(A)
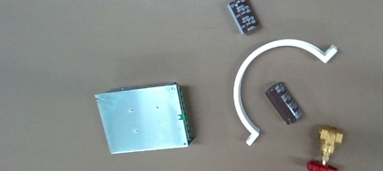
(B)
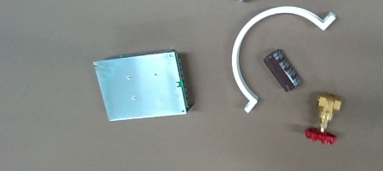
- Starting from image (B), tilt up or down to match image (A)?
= up
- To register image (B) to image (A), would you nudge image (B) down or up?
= down
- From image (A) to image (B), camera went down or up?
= down
